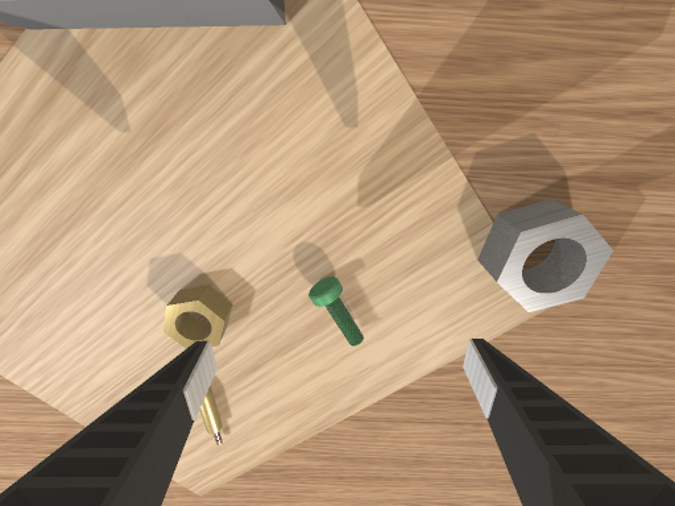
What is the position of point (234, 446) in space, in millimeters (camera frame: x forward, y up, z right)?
(205, -120, -65)

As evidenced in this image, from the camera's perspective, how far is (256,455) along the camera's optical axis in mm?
209

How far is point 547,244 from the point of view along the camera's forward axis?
0.15 m

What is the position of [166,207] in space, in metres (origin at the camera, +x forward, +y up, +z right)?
(0.139, 0.019, -0.072)

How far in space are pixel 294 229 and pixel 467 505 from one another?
0.24 metres

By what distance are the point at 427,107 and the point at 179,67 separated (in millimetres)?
91

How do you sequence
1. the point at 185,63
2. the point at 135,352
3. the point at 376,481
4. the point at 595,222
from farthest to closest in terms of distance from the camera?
the point at 376,481
the point at 135,352
the point at 595,222
the point at 185,63

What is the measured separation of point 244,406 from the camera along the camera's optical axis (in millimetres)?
190

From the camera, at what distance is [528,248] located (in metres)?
0.13

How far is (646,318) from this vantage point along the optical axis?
166 mm

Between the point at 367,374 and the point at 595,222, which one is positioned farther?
the point at 367,374

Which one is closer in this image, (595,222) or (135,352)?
(595,222)

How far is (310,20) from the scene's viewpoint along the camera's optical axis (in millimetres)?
112

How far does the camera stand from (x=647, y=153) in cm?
13.2

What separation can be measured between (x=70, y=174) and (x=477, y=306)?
7.42 inches

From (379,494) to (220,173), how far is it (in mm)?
235

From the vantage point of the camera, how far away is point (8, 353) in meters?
0.17
